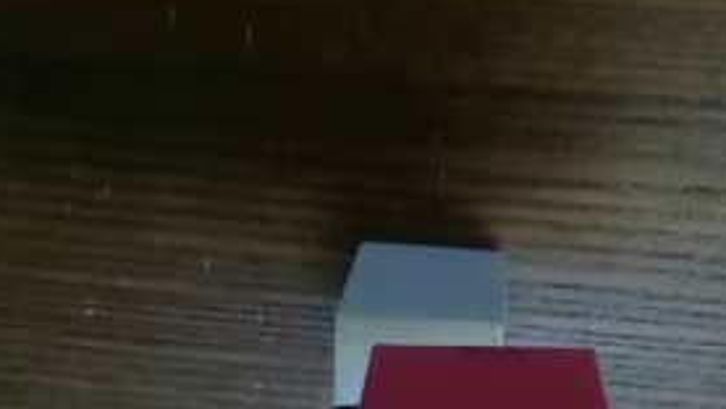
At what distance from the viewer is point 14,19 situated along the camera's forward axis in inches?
5.90

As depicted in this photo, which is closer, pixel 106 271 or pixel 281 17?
pixel 281 17

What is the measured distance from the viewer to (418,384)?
0.091 m

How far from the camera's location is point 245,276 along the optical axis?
6.32 inches

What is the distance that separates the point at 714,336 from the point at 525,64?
6.2cm

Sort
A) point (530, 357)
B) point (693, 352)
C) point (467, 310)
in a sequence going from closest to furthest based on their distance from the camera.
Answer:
point (530, 357) → point (467, 310) → point (693, 352)

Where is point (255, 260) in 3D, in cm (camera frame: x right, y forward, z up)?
(-1.9, 15.9, -1.0)

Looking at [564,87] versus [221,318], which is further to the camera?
[221,318]

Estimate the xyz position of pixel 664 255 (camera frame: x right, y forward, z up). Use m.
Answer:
(0.054, 0.148, -0.009)

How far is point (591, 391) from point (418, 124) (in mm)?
68

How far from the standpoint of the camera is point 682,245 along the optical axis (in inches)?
5.79

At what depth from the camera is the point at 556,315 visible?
0.155 metres

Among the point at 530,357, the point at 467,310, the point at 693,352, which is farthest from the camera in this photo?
the point at 693,352

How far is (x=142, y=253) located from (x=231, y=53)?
4.1 cm

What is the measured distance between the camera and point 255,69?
0.147 meters

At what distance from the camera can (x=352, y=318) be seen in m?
0.132

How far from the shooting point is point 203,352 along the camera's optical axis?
16.7 cm

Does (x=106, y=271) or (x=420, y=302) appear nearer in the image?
(x=420, y=302)

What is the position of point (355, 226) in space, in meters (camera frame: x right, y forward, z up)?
(-0.001, 0.154, -0.004)

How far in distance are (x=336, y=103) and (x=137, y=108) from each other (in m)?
0.035

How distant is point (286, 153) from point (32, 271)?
0.054 meters

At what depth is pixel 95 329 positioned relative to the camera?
0.553ft

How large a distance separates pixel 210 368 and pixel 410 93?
0.217ft
